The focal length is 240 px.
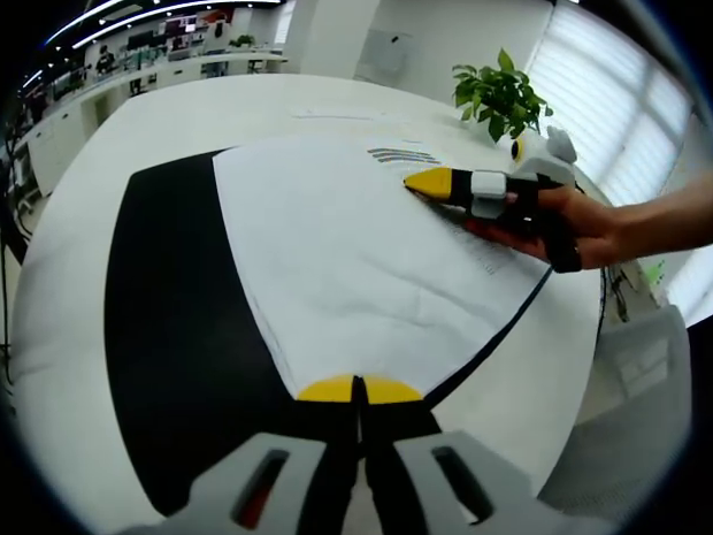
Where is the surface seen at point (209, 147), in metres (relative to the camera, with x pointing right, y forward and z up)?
(-0.183, 0.235, 0.149)

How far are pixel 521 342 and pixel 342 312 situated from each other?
162 mm

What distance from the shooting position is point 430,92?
7.146 ft

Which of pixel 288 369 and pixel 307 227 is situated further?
pixel 307 227

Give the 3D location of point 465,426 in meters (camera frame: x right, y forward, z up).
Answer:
(0.068, 0.118, -0.100)

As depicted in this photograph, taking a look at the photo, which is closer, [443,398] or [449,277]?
[443,398]

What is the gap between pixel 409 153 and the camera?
32.8 cm

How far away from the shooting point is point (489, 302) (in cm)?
17.6

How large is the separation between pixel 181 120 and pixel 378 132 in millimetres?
363

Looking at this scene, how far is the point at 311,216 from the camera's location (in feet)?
0.627

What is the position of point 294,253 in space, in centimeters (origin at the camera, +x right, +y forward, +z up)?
(-4.3, 16.5, 1.0)

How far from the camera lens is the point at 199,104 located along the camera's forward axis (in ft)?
1.128

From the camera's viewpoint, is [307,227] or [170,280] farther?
[307,227]

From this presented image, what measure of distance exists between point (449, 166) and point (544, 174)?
193 millimetres

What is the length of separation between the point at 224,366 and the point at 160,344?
4.5 cm

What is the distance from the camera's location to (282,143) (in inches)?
10.54

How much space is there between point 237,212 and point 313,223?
6.4 cm

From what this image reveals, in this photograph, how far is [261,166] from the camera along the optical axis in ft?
0.736

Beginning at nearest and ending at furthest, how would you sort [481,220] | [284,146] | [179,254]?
[179,254], [481,220], [284,146]

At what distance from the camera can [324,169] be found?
0.794ft

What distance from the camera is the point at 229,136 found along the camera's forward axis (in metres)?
0.263

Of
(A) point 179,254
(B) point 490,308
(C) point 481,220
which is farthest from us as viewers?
(C) point 481,220

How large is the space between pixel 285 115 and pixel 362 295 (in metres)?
0.363
